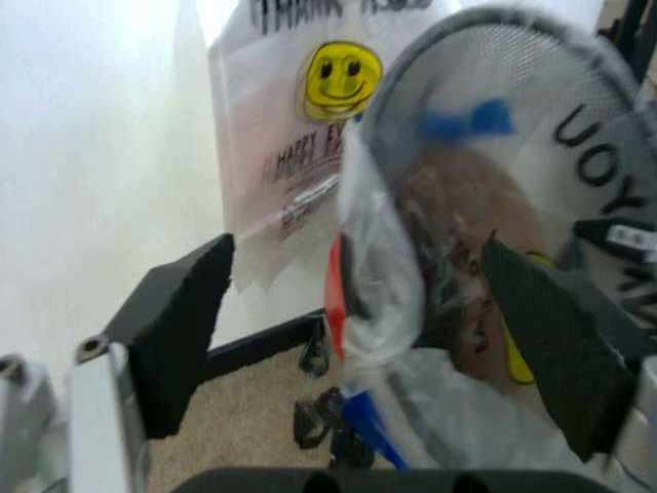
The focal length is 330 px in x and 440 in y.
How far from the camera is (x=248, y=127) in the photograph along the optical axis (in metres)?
0.352

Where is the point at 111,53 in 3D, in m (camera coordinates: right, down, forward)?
(-0.223, -0.151, 0.341)

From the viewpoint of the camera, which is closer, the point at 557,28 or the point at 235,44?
the point at 557,28

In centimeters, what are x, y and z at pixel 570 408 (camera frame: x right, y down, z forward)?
(6.3, 3.1, 8.5)

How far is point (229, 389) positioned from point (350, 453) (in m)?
0.224

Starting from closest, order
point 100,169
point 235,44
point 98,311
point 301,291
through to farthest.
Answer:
point 235,44, point 100,169, point 98,311, point 301,291

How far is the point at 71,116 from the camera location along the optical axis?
0.352 m

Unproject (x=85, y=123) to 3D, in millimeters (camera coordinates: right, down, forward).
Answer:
(-262, -102, 359)

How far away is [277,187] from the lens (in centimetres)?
41.8

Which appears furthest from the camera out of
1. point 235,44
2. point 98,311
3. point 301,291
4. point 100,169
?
point 301,291

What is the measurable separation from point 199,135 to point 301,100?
0.425ft

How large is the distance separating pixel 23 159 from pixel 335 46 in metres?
0.357

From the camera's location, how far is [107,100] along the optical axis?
357 millimetres

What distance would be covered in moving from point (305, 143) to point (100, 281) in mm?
307

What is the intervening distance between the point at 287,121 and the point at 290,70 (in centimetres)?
4.4

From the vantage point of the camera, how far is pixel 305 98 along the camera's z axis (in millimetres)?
406

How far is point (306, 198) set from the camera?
456 millimetres

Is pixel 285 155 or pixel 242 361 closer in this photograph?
pixel 285 155

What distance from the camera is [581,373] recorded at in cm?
8.2

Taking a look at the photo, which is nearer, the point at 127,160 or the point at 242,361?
the point at 127,160

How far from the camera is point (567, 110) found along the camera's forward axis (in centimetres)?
24.2

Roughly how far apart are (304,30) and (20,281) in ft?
1.353

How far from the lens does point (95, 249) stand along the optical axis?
16.56 inches
